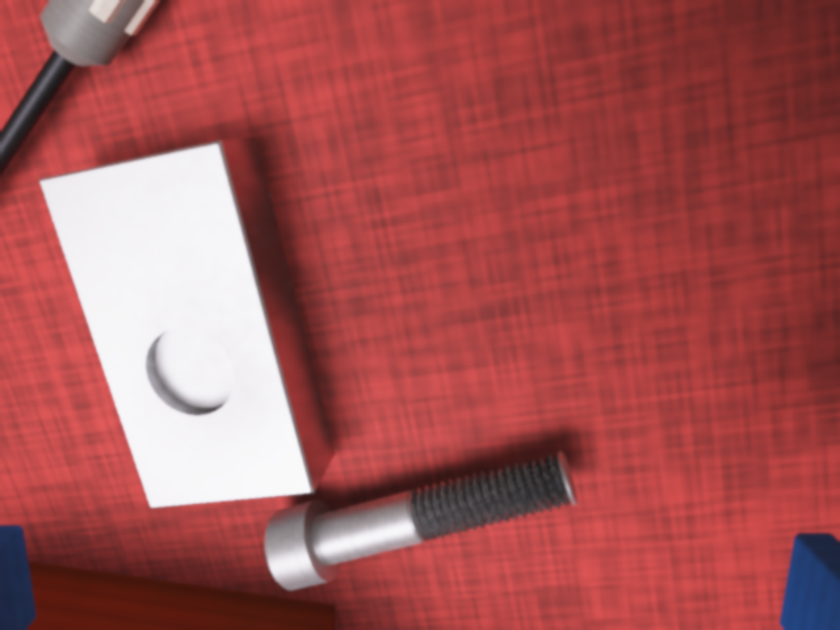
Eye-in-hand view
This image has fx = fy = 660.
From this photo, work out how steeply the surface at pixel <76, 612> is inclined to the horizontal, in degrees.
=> 90
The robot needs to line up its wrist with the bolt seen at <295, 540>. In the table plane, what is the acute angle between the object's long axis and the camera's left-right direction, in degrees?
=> 21
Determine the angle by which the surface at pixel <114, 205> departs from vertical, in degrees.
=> 90
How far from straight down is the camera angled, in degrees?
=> 19
